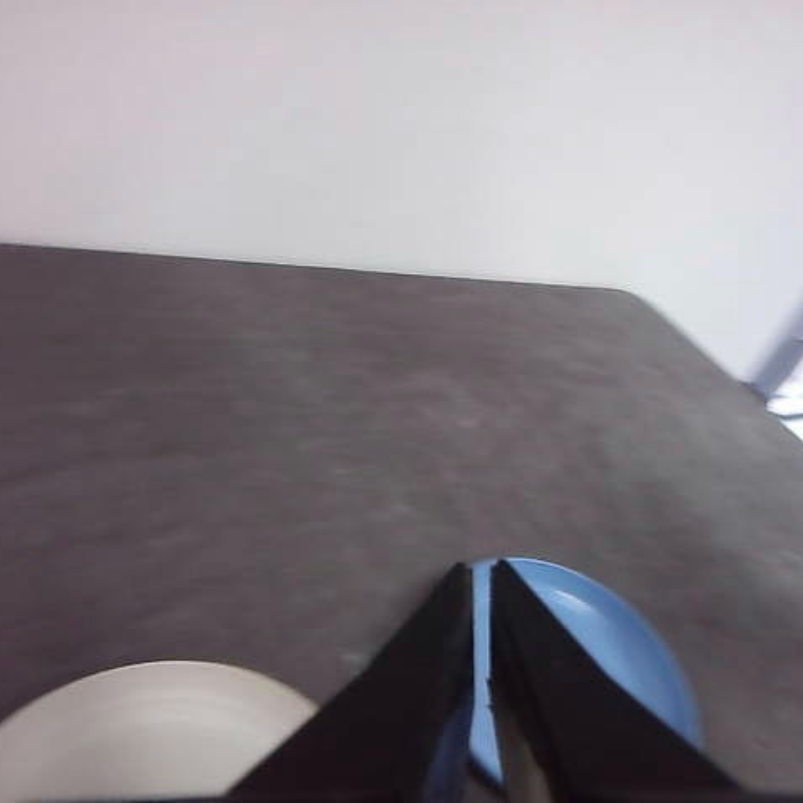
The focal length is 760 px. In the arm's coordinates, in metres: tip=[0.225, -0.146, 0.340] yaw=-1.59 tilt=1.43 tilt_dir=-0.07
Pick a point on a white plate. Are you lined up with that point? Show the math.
White plate: pixel (138, 728)
Spot straight below the gripper: below the image
Gap right in the image: about -0.078 m
Gap up in the image: about 0.172 m
Image right, in the arm's axes = (cos(yaw), sin(yaw)) = (cos(-1.59), sin(-1.59)) = (-0.019, -1.000)
Image up, in the arm's axes = (-sin(yaw), cos(yaw)) = (1.000, -0.019)
Move = gap right * image right + gap up * image up = -0.078 * (-0.019, -1.000) + 0.172 * (1.000, -0.019) = (0.173, 0.075) m
Target = tip + move = (0.225, -0.146) + (0.173, 0.075) = (0.398, -0.071) m
Length of the move = sqrt(0.173^2 + 0.075^2) = 0.189 m
Lined up (within 0.02 m)? 0.189 >= 0.02, so no
